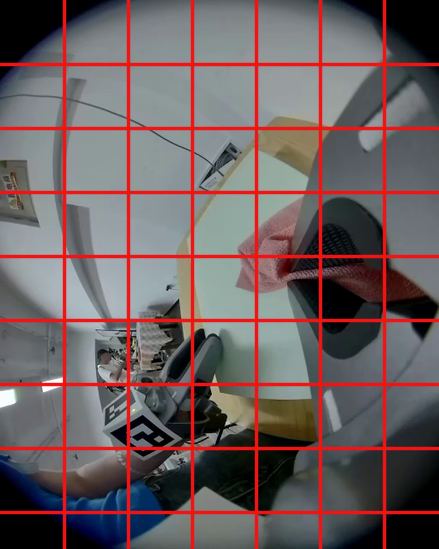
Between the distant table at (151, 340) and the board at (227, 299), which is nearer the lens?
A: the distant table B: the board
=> B
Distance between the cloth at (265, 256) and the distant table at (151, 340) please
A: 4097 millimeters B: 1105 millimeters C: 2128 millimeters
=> C
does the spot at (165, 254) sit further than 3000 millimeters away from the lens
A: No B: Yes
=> A
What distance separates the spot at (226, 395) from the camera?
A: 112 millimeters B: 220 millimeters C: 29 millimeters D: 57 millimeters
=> B
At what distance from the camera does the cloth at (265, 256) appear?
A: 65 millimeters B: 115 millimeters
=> B
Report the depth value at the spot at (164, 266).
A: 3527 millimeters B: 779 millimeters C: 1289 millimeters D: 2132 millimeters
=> C
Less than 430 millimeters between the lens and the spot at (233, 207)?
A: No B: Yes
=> B
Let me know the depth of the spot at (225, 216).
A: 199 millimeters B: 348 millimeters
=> A
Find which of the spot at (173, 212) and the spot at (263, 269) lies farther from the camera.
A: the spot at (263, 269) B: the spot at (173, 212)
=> B
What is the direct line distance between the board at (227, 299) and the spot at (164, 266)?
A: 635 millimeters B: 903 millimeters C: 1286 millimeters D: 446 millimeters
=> C
